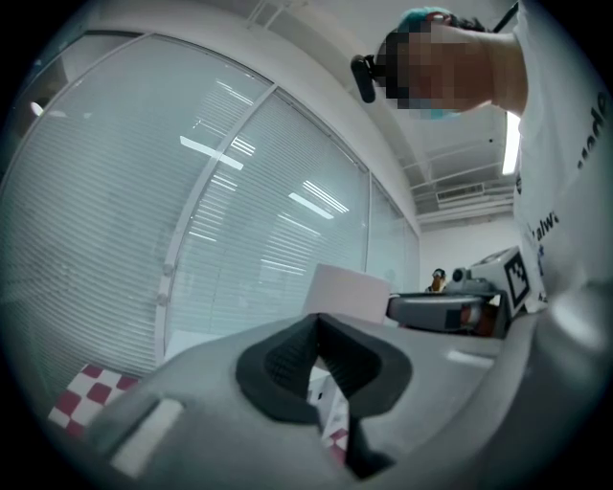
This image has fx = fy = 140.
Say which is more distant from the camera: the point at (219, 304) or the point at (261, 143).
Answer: The point at (261, 143)
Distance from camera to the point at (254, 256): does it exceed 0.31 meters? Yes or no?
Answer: Yes
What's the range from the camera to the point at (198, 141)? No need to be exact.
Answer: ~0.45 meters
